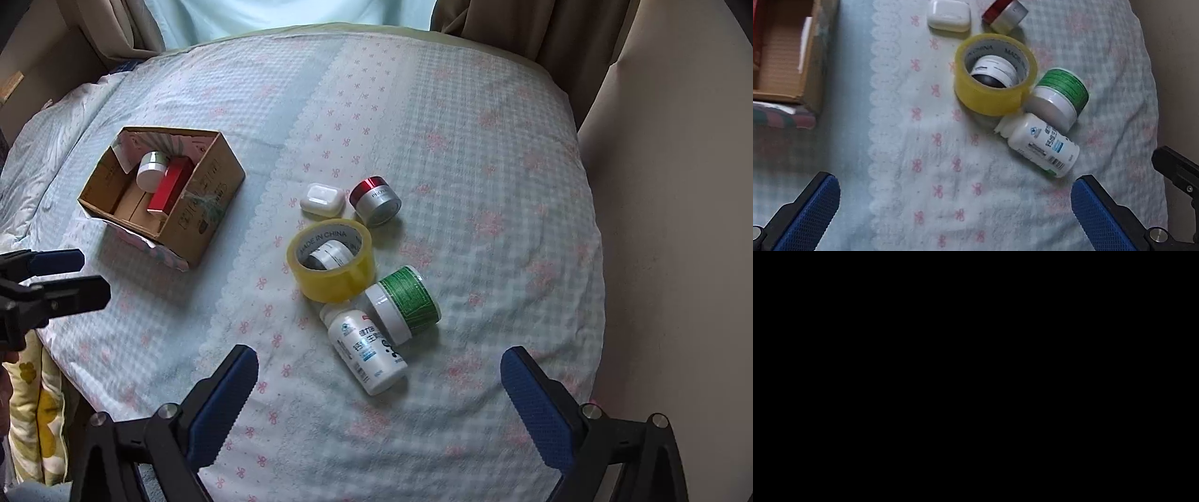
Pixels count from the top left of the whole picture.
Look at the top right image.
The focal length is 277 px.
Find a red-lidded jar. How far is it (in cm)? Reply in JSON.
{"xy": [1004, 13], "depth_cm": 33.7}
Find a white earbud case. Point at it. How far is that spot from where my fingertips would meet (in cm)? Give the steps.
Where the fingertips would meet: pixel (956, 169), depth ≈ 13.1 cm
White earbud case: pixel (949, 14), depth ≈ 34.5 cm
Forward = object depth − fingertip depth = 34.5 − 13.1 = 21.4 cm
Right of the fingertips ≈ -0.9 cm
Down from the fingertips ≈ -14.2 cm
Distance = √(forward² + right² + down²) = √(21.4² + (-0.9)² + (-14.2)²) = 25.7 cm
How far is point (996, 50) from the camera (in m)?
0.344
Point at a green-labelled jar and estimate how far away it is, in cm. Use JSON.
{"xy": [1057, 94], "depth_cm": 31.2}
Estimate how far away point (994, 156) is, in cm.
33.3
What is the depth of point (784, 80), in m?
0.283
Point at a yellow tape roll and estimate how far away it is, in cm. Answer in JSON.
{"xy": [993, 92], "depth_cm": 29.2}
